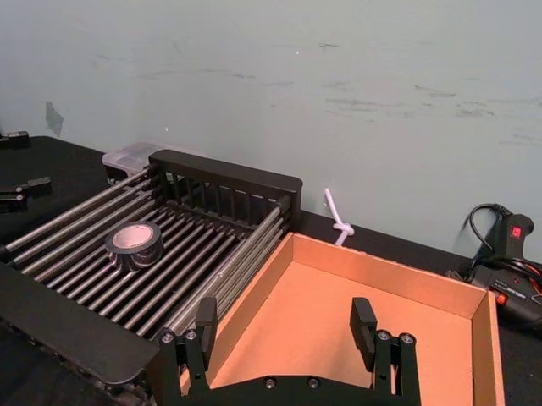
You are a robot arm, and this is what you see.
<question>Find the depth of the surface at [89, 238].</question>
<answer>37.4 centimetres</answer>
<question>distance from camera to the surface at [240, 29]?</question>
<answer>41.3 centimetres</answer>
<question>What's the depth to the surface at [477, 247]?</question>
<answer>39.3 centimetres</answer>
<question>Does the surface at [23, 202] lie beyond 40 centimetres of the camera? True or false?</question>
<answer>False</answer>
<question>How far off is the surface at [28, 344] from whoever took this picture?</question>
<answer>30.1 centimetres</answer>
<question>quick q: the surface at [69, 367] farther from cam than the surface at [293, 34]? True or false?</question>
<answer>False</answer>
